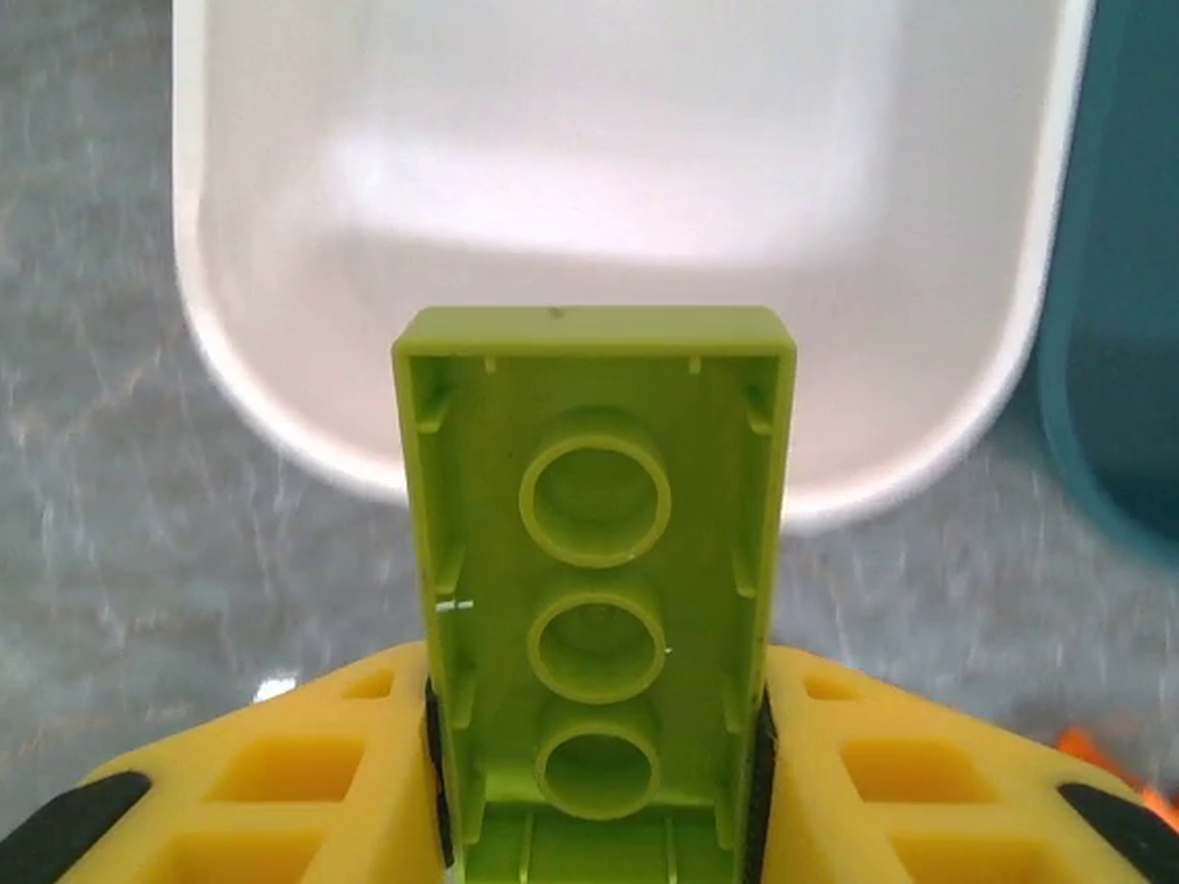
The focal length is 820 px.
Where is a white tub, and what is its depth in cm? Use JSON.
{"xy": [789, 100], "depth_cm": 20.9}
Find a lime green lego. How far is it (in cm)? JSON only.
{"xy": [594, 453], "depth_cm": 7.2}
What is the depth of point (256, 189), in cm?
16.5
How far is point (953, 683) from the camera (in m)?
0.237
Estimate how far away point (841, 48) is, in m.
0.207
